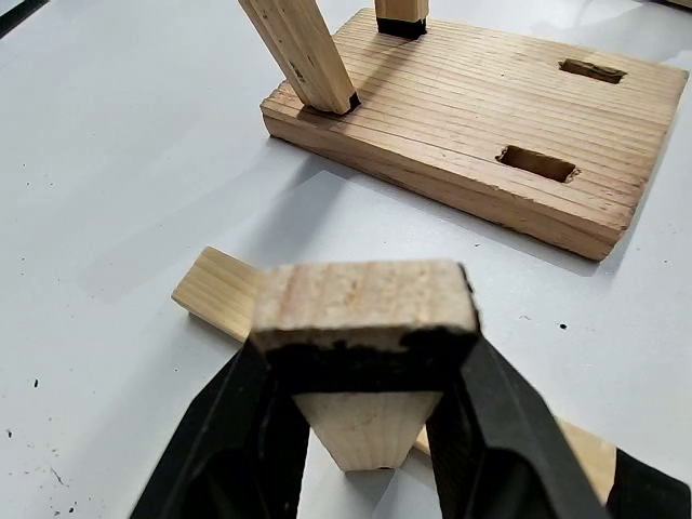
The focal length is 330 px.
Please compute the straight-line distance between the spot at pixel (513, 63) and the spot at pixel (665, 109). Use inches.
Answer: 3.7
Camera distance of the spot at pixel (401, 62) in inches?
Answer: 9.3
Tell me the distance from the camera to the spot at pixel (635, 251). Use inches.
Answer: 6.6
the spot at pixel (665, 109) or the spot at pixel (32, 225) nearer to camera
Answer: spot at pixel (665, 109)
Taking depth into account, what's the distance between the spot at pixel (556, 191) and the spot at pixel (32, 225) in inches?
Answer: 13.7
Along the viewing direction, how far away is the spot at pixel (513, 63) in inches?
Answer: 8.7
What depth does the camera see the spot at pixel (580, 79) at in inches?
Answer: 8.1
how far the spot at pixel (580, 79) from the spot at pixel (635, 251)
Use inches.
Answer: 4.6
